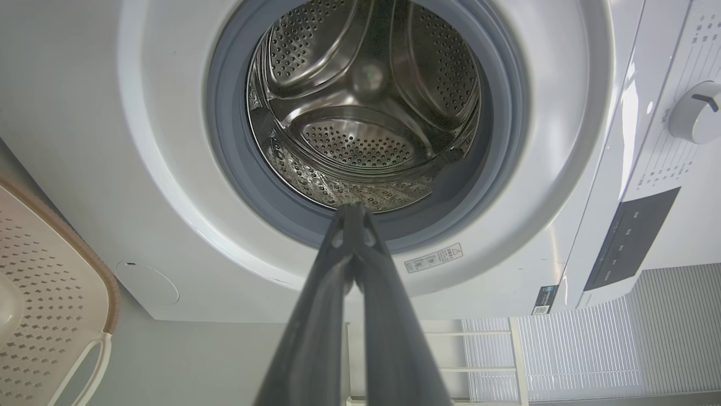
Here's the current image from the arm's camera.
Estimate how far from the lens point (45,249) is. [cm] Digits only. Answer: 30.7
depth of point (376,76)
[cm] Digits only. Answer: 62.2
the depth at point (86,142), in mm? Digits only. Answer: 318
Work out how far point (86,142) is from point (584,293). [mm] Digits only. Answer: 681
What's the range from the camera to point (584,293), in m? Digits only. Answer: 0.390
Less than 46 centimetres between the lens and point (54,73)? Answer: Yes.
